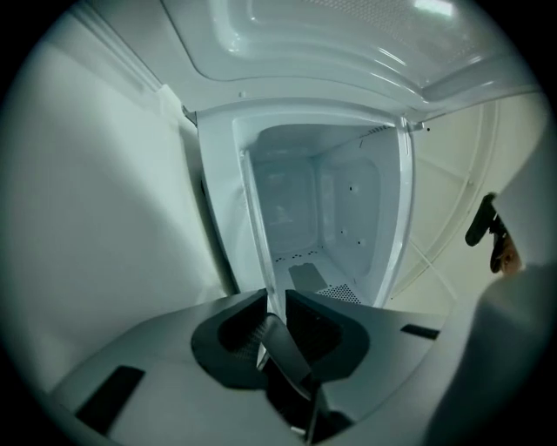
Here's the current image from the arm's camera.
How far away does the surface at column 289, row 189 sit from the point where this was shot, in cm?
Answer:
~37.2 centimeters.
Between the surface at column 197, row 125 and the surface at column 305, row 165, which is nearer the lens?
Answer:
The surface at column 197, row 125.
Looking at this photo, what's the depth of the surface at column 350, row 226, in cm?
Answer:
~28.1 centimeters.
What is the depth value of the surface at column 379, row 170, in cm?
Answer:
~14.9 centimeters.
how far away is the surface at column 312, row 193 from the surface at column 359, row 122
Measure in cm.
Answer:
~27.5 centimeters.
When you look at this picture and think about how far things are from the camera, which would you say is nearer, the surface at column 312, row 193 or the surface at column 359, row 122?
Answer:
The surface at column 359, row 122.
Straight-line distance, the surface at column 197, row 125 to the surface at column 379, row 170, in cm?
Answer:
~21.3 centimeters.
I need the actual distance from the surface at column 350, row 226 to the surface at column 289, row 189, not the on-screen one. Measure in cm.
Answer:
~19.5 centimeters.
